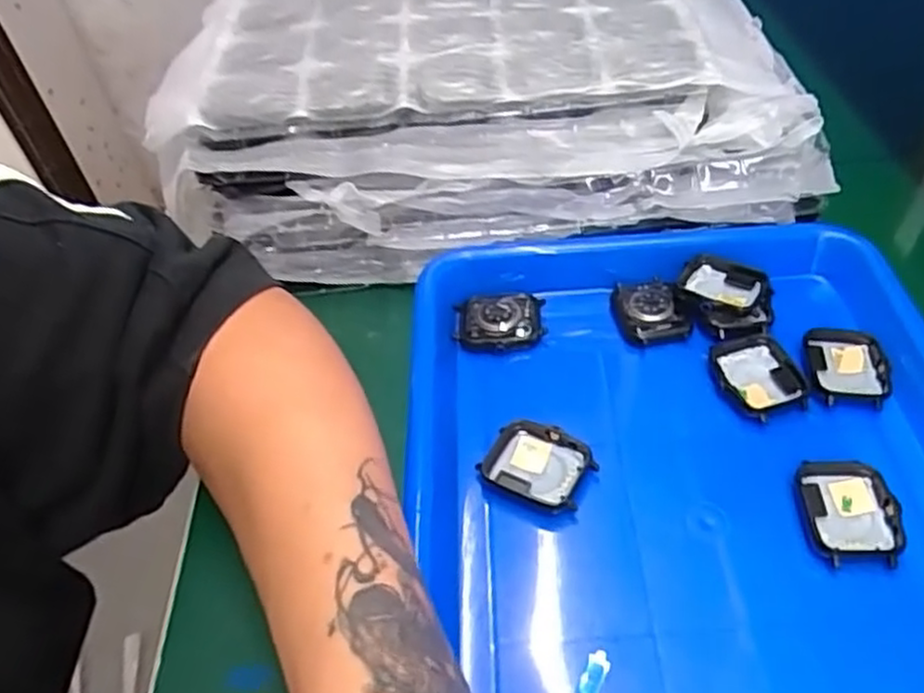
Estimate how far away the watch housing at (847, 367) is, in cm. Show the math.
Endpoints: (804, 367), (890, 367)
Real size ≈ 4.2 cm
Size in pixels = 890 - 804 = 86 px
Focal length ≈ 730 px
Distance = focal length * real size / size in pixels = 730 * 4.2 / 86 = 35.7 cm
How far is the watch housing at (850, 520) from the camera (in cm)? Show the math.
Endpoints: (800, 514), (901, 514)
Real size ≈ 4.2 cm
Size in pixels = 901 - 800 = 101 px
Distance = focal length * real size / size in pixels = 730 * 4.2 / 101 = 30.4 cm
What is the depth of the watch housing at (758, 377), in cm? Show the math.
Endpoints: (736, 339), (763, 420)
Real size ≈ 4.2 cm
Size in pixels = sqrt((763 - 736)^2 + (420 - 339)^2) = 85 px
Distance = focal length * real size / size in pixels = 730 * 4.2 / 85 = 36.1 cm
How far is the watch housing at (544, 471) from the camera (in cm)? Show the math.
Endpoints: (495, 439), (578, 489)
Real size ≈ 4.4 cm
Size in pixels = sqrt((578 - 495)^2 + (489 - 439)^2) = 97 px
Distance = focal length * real size / size in pixels = 730 * 4.4 / 97 = 33.1 cm
